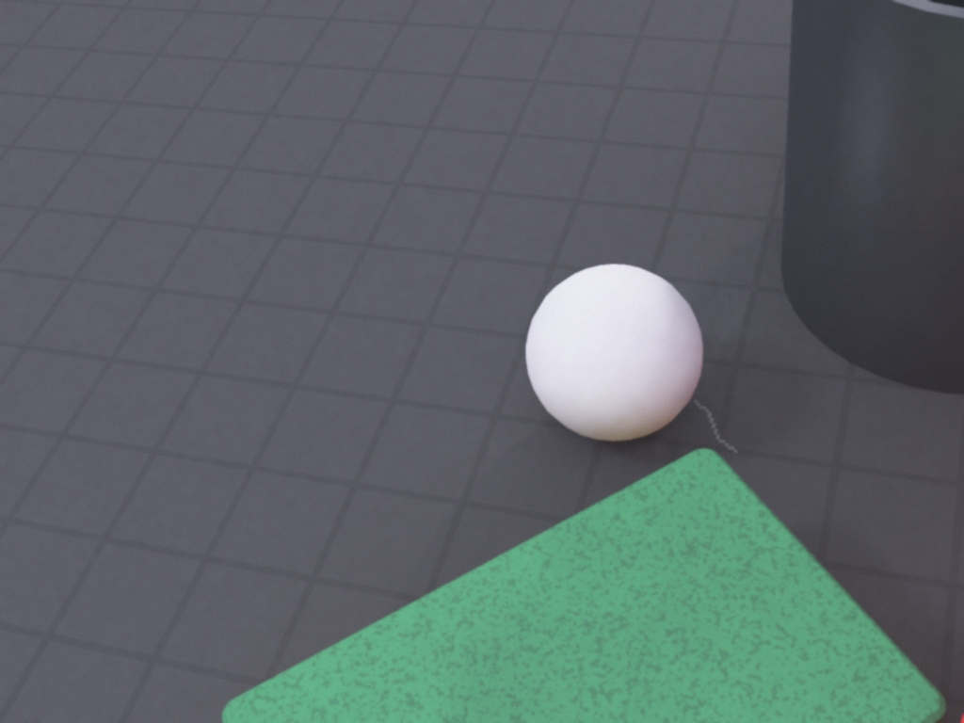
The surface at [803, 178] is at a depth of 300 millimetres.
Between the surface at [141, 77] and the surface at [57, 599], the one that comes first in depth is the surface at [57, 599].
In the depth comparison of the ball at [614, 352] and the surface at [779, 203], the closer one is the ball at [614, 352].
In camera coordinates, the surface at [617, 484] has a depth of 303 millimetres.
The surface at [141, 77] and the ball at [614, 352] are 232 millimetres apart.
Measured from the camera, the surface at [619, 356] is 283 millimetres away.
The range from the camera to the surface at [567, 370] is 288 millimetres.
